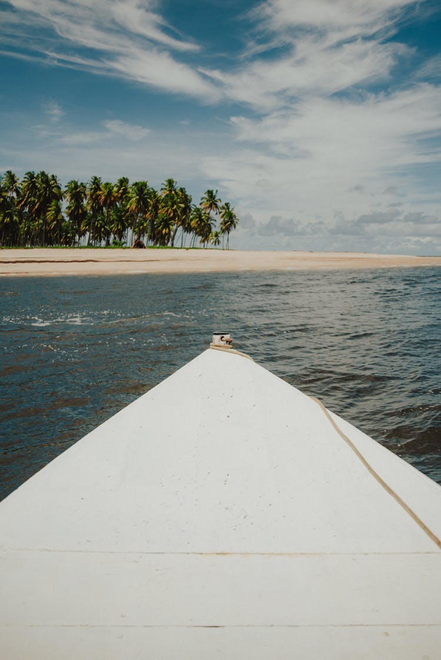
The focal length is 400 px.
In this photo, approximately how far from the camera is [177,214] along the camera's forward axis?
226 ft

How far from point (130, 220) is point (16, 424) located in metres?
73.1

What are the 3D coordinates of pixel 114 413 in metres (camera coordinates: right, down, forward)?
(-1.47, 1.16, 5.49)

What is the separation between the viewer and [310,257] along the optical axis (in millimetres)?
50312

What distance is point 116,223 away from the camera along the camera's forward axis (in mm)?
72375

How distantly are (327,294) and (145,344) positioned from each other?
44.1ft

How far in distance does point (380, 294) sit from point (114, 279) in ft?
59.0

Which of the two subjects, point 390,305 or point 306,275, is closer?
point 390,305

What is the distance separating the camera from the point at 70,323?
1237 centimetres

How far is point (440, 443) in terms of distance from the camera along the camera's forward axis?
468 centimetres

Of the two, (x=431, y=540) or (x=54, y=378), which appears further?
(x=54, y=378)

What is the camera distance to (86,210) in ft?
223

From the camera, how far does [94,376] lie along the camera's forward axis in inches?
281

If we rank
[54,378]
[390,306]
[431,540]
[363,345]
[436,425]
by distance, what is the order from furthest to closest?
[390,306]
[363,345]
[54,378]
[436,425]
[431,540]

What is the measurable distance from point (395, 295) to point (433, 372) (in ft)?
46.0

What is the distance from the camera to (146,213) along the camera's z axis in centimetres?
6906

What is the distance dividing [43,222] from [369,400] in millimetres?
68148

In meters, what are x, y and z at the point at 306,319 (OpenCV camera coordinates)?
(2.92, -0.36, 13.41)

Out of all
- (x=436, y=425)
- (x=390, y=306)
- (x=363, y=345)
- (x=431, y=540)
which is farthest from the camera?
(x=390, y=306)

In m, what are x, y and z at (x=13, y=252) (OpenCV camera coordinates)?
(-21.46, -8.06, 41.06)

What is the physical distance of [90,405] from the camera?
19.0 ft

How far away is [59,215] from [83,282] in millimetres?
44528

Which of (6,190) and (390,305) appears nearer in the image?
(390,305)
